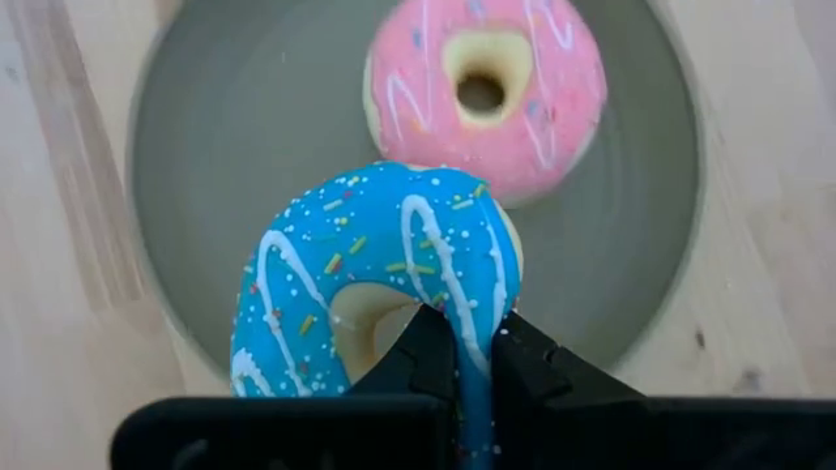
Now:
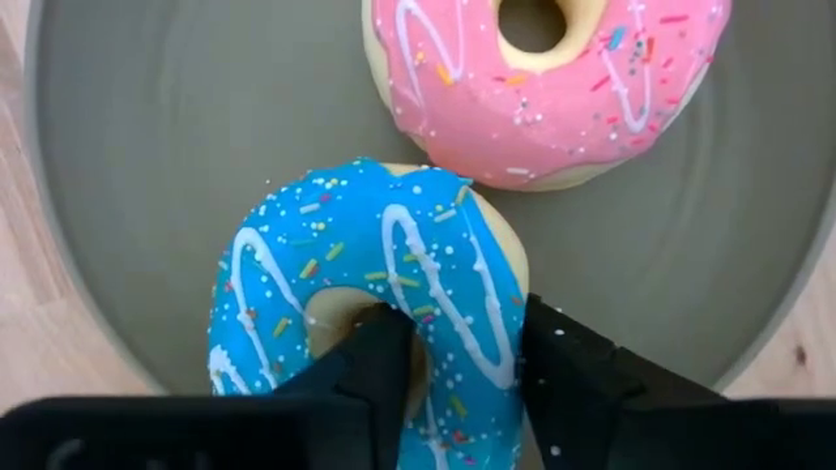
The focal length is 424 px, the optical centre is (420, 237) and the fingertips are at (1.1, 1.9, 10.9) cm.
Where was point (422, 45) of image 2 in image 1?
[404, 105]
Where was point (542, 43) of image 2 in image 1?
[486, 110]
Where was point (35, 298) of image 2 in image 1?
[90, 304]
